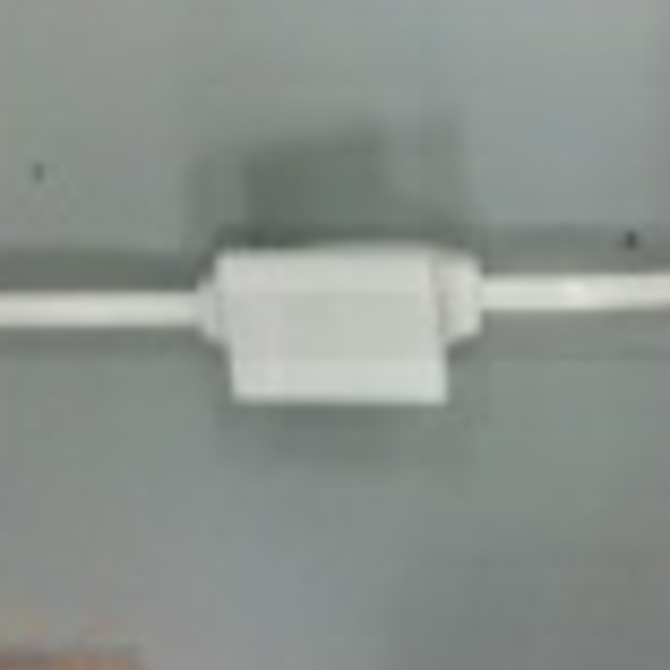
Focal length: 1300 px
Input: Need depth of the spot at (356, 502) from the camera.
Output: The spot at (356, 502) has a depth from the camera of 29.5cm.
Input: how far away is the spot at (304, 253) from the camera in this shot
Output: Seen from the camera, the spot at (304, 253) lies at a depth of 26.0cm.
Input: What's the spatial distance between the spot at (304, 253) and the spot at (356, 502)?
Output: The vector from the spot at (304, 253) to the spot at (356, 502) has a length of 6.6cm.
Input: Is the camera more than 20cm away from the spot at (665, 270)?
Output: Yes
Input: The spot at (193, 408) — depth?
Output: From where the picture was taken, the spot at (193, 408) is about 29.1cm away.
Input: What's the camera depth reading for the spot at (193, 38)?
Output: In this image, the depth of the spot at (193, 38) is roughly 26.8cm.
Input: does the spot at (150, 459) exceed 10cm in distance from the camera
Output: Yes
